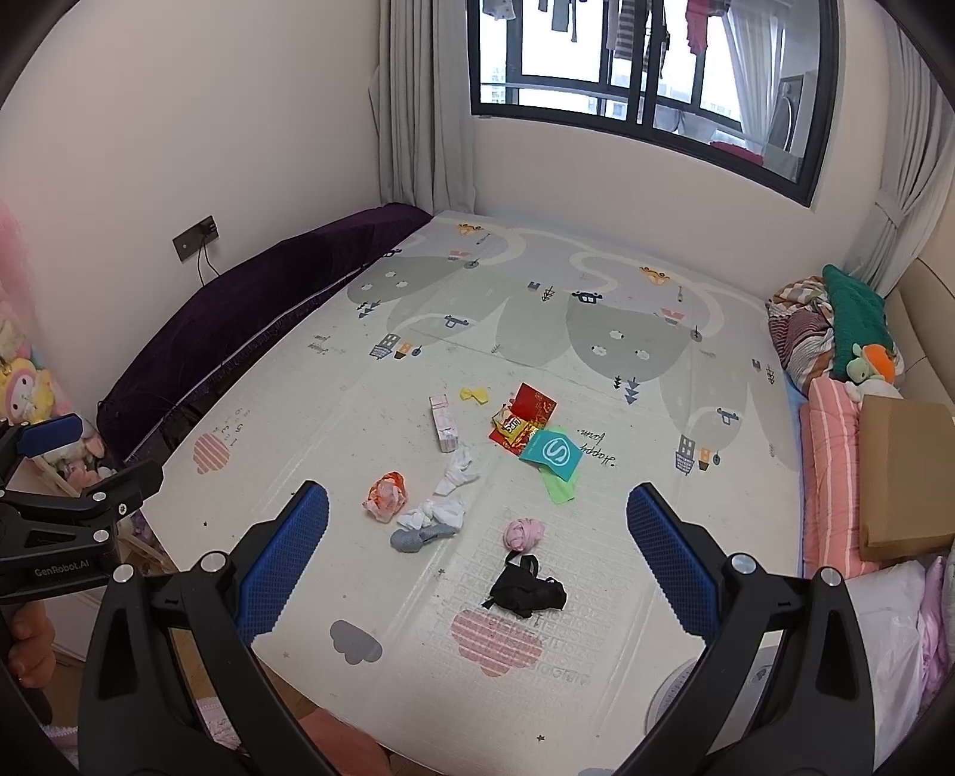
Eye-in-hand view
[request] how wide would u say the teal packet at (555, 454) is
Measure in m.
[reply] Best guess: 0.117 m.
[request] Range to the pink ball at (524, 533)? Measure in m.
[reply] Maybe 0.613 m.
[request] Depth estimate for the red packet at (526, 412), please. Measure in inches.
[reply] Its depth is about 31.6 in.
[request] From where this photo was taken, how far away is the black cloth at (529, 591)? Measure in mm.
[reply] Around 530 mm.
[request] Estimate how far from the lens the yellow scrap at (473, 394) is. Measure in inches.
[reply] Roughly 34.4 in from the viewpoint.
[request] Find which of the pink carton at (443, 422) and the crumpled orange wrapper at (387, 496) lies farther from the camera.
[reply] It would be the pink carton.
